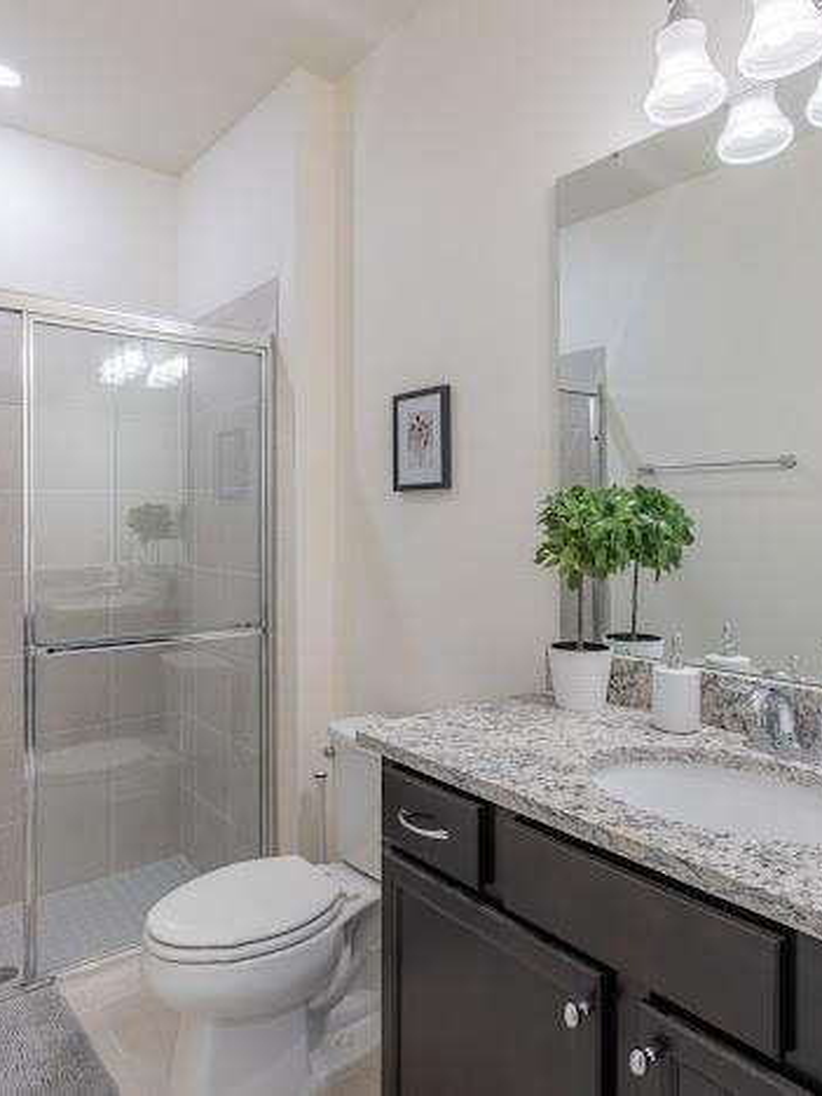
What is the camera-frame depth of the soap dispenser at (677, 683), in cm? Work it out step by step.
Edges: (677, 632), (676, 734)
Actual span across the view ≈ 18.7 cm
Apparent span = sqrt((677 - 676)^2 + (734 - 632)^2) = 102 px
Focal length ≈ 790 px
Depth = focal length * actual span / apparent span = 790 * 18.7 / 102 = 144.8 cm
